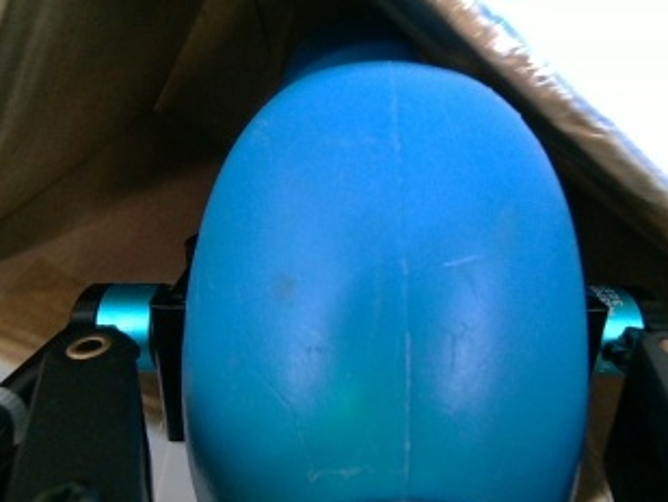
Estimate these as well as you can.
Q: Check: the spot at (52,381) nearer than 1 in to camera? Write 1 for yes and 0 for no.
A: 0
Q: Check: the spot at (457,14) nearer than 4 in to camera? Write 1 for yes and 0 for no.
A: 1
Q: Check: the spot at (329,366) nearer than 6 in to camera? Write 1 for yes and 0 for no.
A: 1
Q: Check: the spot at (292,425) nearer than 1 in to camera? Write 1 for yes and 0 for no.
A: 0
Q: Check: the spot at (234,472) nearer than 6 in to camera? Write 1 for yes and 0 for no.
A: 1
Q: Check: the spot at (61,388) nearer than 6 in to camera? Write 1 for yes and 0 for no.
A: 1
